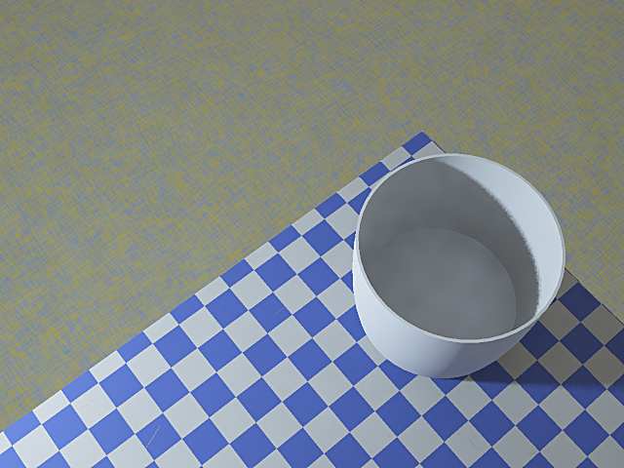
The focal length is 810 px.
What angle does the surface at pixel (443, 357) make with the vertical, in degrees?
2
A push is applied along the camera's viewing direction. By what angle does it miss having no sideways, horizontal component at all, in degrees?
26
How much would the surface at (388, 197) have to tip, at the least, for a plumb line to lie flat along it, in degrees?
1
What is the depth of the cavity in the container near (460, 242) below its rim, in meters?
0.095
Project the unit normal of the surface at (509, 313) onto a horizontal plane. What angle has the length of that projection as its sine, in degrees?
0
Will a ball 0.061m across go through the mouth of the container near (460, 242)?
Yes
